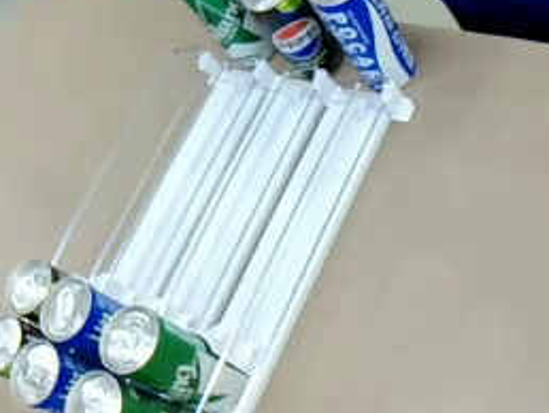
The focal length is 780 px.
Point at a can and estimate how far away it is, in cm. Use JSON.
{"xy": [350, 1], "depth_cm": 61.5}
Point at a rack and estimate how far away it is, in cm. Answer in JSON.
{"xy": [245, 171], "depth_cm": 73.4}
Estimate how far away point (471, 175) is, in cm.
64.5
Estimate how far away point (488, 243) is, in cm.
61.3
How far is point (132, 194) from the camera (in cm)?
79.1
